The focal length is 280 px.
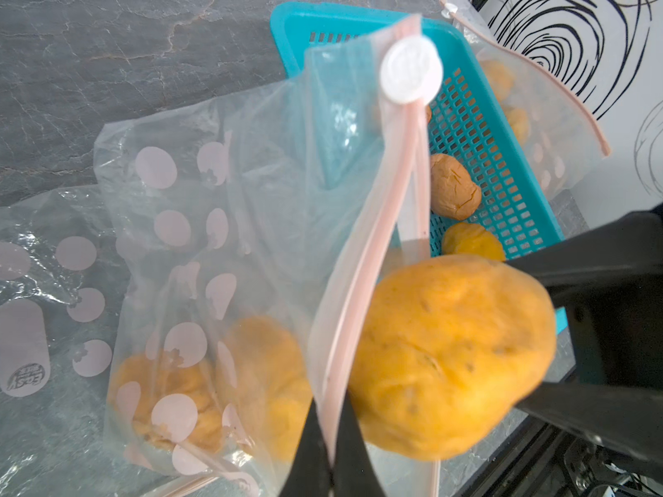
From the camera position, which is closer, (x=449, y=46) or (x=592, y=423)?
(x=592, y=423)

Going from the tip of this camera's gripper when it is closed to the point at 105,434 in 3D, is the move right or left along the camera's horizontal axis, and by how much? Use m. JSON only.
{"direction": "left", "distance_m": 0.164}

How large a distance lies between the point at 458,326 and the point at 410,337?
16 millimetres

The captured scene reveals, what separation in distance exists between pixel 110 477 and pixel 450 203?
40.1cm

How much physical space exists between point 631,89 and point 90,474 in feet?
2.859

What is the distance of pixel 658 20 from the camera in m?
0.458

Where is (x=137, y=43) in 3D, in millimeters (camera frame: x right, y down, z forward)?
(-209, -207, 299)

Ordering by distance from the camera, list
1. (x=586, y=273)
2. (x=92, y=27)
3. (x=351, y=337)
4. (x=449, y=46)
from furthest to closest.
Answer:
(x=449, y=46)
(x=92, y=27)
(x=586, y=273)
(x=351, y=337)

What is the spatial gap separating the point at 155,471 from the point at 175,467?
24 millimetres

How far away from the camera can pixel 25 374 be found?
0.192 meters

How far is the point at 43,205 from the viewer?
224 mm

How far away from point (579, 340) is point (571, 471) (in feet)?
1.165

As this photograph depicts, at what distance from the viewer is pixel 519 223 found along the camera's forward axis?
33.6 cm

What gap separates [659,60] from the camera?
46.7 cm

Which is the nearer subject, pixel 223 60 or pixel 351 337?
pixel 351 337

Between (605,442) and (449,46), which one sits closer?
(605,442)

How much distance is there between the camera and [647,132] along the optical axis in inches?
19.53

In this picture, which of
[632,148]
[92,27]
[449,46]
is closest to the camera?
[92,27]

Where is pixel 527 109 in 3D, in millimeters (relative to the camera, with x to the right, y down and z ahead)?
(235, -156, 337)

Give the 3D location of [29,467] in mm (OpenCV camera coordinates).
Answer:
(-202, 137, 182)

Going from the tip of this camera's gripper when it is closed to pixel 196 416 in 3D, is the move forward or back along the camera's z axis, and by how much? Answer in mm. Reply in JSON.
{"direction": "forward", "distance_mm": 92}

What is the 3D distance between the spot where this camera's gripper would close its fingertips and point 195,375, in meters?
0.148

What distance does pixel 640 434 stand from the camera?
88 millimetres

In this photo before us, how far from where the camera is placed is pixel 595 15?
0.515 meters

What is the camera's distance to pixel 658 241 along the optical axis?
100 millimetres

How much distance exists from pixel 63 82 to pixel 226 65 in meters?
0.158

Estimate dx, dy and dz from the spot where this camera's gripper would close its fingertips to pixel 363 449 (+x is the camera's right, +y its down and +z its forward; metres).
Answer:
(0.009, -0.004, -0.026)
